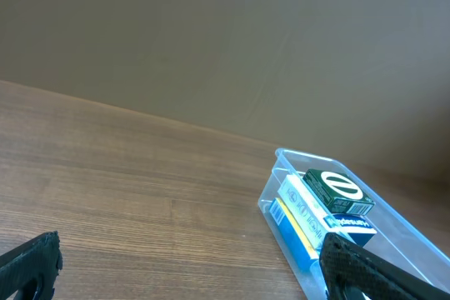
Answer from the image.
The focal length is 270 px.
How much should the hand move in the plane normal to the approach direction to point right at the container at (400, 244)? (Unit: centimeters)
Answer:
right by 25.2 centimeters, down by 17.3 centimeters
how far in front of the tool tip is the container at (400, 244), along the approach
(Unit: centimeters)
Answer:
17.1 centimeters
